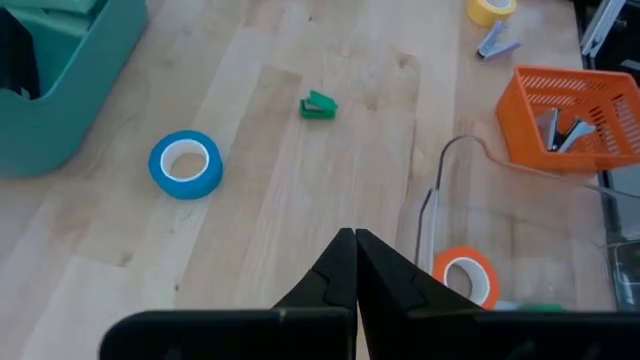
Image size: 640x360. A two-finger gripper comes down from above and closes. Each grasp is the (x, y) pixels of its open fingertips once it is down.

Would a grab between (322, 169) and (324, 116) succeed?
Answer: No

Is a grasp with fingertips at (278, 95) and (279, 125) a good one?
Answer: No

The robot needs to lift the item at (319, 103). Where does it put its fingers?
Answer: [[291, 107], [343, 111]]

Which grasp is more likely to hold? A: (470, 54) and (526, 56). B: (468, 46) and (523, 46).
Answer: B

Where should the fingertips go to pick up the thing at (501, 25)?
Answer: [[482, 28], [507, 58]]

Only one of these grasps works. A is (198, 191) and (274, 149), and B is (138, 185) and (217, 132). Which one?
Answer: B

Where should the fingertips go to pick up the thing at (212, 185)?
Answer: [[146, 189], [229, 149]]

